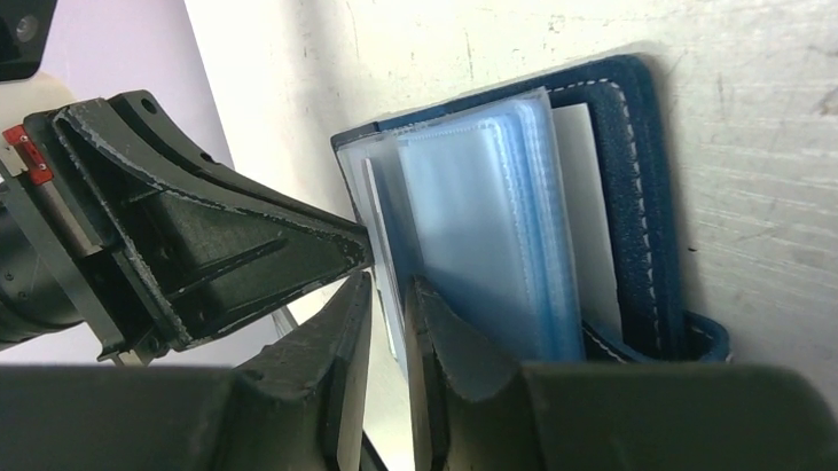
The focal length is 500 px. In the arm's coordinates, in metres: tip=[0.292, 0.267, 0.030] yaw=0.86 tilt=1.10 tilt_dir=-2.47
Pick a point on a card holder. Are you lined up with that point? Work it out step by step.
Card holder: pixel (668, 334)
Going straight down, the gripper lands at: (448, 261)
Error right in the picture ≈ 0.069 m
Error up in the picture ≈ 0.045 m (measured parallel to the ground, though from here the point appears below the landing spot)
Picture right, in the arm's axes = (cos(yaw), sin(yaw)) = (cos(0.86), sin(0.86)) = (0.652, 0.758)
Picture up, in the arm's axes = (-sin(yaw), cos(yaw)) = (-0.758, 0.652)
Move = error right × picture right + error up × picture up = 0.069 × (0.652, 0.758) + 0.045 × (-0.758, 0.652) = (0.011, 0.082) m
Goal = tip + move = (0.292, 0.267) + (0.011, 0.082) = (0.303, 0.349) m
Length of the move = √(0.011² + 0.082²) = 0.083 m
Lined up (within 0.02 m)? 0.083 ≥ 0.02, so no
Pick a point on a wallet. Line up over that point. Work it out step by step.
Wallet: pixel (637, 327)
Going straight down, the gripper lands at: (448, 261)
Error right in the picture ≈ 0.063 m
Error up in the picture ≈ 0.041 m (measured parallel to the ground, though from here the point appears below the landing spot)
Picture right, in the arm's axes = (cos(yaw), sin(yaw)) = (cos(0.86), sin(0.86)) = (0.652, 0.758)
Picture up, in the arm's axes = (-sin(yaw), cos(yaw)) = (-0.758, 0.652)
Move = error right × picture right + error up × picture up = 0.063 × (0.652, 0.758) + 0.041 × (-0.758, 0.652) = (0.010, 0.074) m
Goal = tip + move = (0.292, 0.267) + (0.010, 0.074) = (0.302, 0.341) m
Length of the move = √(0.010² + 0.074²) = 0.075 m
Lined up before the move (within 0.02 m)? 0.075 ≥ 0.02, so no
